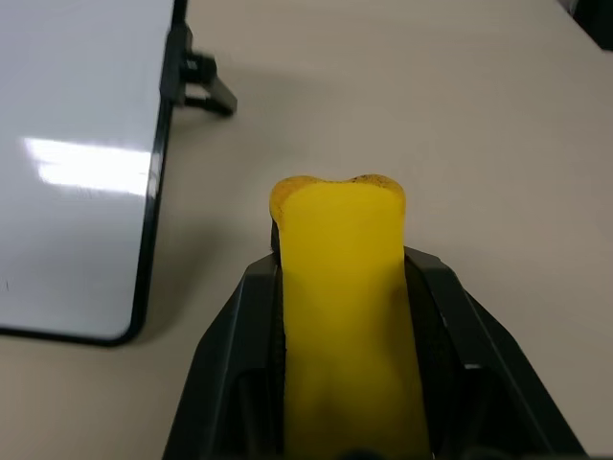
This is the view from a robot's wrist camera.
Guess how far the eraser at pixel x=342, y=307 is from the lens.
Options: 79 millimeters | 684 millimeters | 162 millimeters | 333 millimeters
79 millimeters
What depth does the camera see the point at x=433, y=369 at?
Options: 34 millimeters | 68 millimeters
68 millimeters
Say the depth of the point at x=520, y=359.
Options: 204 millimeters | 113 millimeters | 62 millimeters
62 millimeters
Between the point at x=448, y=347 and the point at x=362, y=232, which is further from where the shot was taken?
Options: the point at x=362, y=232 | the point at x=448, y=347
the point at x=362, y=232
